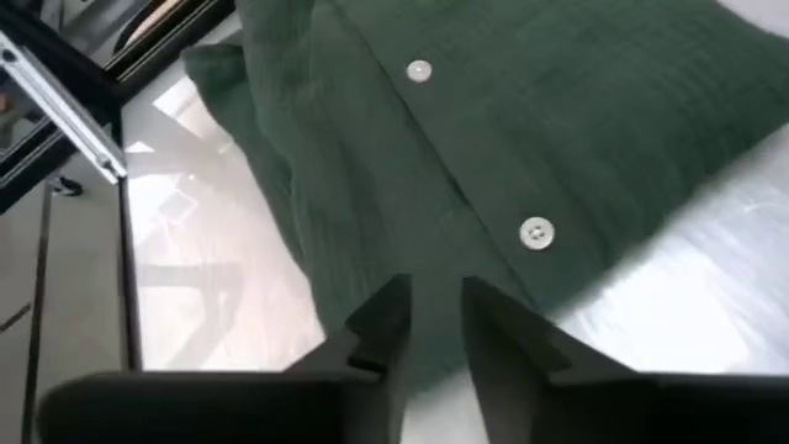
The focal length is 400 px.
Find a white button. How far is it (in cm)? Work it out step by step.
Position in the image: (538, 233)
Edge pixels: (537, 217), (537, 249)
Apparent span = 249 - 217 = 32 px
Actual span: about 1.4 cm
Distance from the camera = focal length * actual span / apparent span = 400 * 1.4 / 32 = 17.5 cm
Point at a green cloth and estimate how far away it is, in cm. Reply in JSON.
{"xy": [593, 100], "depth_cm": 18.3}
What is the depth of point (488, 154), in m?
0.188
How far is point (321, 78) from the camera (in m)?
0.242
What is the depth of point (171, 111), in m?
0.391
